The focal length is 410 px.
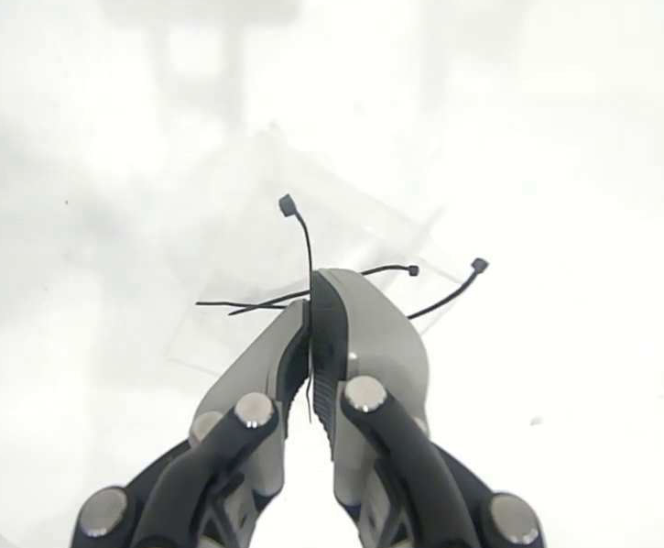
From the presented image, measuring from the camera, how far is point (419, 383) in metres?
0.098

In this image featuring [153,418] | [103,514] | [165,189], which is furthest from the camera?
[153,418]

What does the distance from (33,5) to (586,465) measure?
41.4 centimetres

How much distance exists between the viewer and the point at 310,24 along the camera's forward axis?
5.91 inches

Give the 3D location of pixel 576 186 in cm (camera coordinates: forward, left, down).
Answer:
(19.4, -11.0, -3.9)

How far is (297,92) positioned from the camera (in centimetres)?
16.1

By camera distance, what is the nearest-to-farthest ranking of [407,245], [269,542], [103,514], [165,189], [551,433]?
[103,514]
[165,189]
[407,245]
[551,433]
[269,542]

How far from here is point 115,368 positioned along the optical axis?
221 millimetres

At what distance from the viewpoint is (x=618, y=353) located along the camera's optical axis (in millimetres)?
253

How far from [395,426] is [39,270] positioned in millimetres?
188

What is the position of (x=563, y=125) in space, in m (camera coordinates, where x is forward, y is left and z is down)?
(0.180, -0.096, -0.061)

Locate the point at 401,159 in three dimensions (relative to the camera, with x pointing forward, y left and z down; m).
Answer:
(0.179, -0.029, -0.048)

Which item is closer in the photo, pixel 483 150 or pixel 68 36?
pixel 68 36

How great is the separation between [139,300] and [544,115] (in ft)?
0.660

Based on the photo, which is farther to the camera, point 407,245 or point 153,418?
point 153,418

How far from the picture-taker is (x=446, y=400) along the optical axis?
0.262m

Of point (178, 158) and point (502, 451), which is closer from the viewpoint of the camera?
point (178, 158)

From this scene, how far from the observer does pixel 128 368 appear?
8.73 inches

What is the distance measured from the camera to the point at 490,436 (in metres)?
0.285

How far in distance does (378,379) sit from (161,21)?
0.141 m

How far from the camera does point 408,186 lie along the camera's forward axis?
0.609 ft

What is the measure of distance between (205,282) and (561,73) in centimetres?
17.5

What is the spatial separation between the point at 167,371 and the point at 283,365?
151mm
